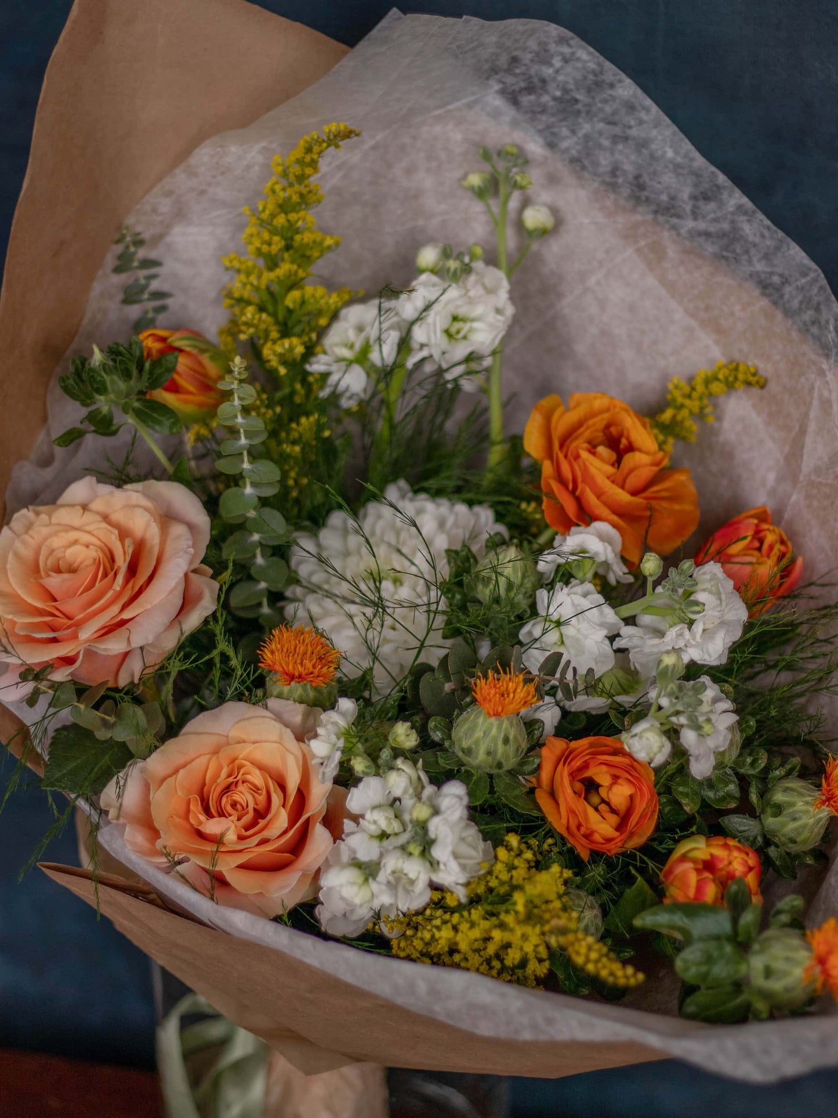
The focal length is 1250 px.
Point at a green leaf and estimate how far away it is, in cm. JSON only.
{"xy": [687, 921], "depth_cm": 39.6}
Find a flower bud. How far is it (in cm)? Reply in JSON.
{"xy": [781, 968], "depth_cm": 38.1}
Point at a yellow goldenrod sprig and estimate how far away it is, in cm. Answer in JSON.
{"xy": [507, 925], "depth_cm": 41.9}
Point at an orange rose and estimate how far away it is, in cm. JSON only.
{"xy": [234, 806], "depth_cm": 43.6}
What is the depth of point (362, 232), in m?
0.575
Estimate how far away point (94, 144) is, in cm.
53.8
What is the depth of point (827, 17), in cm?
59.3
